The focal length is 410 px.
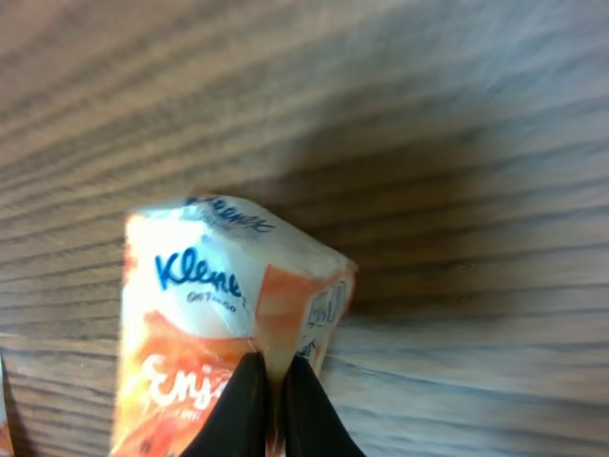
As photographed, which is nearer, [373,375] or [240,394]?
[240,394]

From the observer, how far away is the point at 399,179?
10.4cm

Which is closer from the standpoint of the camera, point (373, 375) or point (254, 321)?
point (254, 321)

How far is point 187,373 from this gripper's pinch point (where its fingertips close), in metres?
0.024

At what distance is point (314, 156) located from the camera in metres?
0.109

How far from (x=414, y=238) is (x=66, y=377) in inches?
5.26

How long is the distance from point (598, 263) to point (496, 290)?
0.022 meters

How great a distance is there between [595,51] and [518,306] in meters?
0.059

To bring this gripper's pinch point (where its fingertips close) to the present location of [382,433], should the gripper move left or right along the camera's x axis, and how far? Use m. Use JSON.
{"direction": "right", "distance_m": 0.028}

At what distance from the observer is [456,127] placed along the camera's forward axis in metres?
0.099

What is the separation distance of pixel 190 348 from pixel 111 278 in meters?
0.053

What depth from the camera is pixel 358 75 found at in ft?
0.337

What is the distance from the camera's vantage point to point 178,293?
9.9 centimetres

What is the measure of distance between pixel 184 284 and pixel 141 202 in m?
0.041

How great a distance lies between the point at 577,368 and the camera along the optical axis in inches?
3.98

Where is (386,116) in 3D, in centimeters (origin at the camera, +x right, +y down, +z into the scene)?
(2.0, -2.8, 10.3)

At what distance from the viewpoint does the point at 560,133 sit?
9.4cm

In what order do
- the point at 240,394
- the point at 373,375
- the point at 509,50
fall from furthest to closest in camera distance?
1. the point at 373,375
2. the point at 509,50
3. the point at 240,394

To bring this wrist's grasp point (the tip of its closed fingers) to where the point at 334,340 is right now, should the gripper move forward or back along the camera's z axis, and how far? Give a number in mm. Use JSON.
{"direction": "forward", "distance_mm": 22}

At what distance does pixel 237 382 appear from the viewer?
0.077 m

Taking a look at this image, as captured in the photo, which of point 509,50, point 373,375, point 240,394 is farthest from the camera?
point 373,375

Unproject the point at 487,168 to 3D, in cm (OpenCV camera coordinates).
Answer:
(4.3, -1.4, 9.9)

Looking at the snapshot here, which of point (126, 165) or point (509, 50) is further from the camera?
point (126, 165)

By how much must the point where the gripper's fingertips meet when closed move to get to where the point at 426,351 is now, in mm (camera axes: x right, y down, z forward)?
(38, -2, 15)

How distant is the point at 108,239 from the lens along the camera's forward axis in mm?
131

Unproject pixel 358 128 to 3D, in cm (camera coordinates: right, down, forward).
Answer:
(1.3, -2.5, 10.5)
